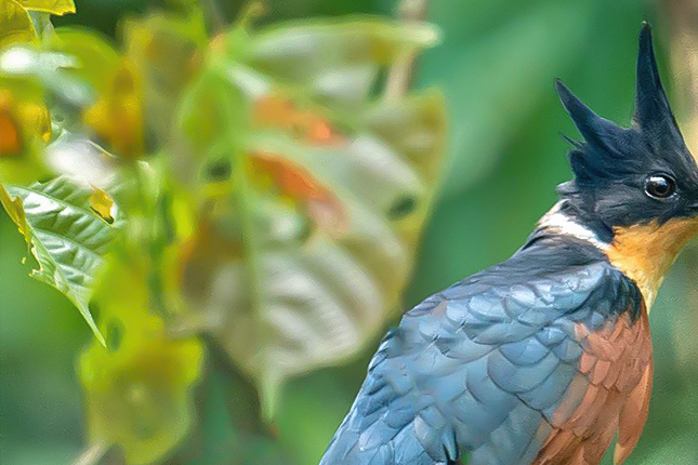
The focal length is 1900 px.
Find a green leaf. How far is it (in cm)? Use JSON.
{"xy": [304, 191], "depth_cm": 57.4}
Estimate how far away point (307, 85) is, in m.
0.580
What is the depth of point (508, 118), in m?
0.700
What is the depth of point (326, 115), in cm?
58.0
